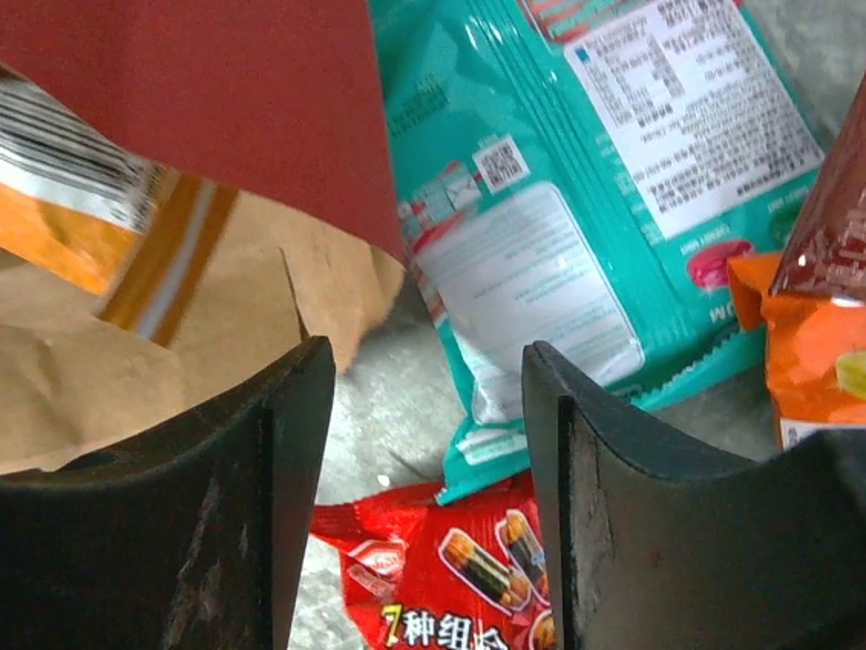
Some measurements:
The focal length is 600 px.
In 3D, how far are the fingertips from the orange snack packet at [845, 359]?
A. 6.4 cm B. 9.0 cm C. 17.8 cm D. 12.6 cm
B. 9.0 cm
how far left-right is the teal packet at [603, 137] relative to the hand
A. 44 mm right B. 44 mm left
A. 44 mm right
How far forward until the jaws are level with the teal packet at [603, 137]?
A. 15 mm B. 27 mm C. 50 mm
C. 50 mm
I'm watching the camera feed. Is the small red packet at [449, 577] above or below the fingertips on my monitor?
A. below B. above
A. below
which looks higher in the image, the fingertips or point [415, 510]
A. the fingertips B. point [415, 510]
A. the fingertips
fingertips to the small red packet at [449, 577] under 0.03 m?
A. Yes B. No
B. No
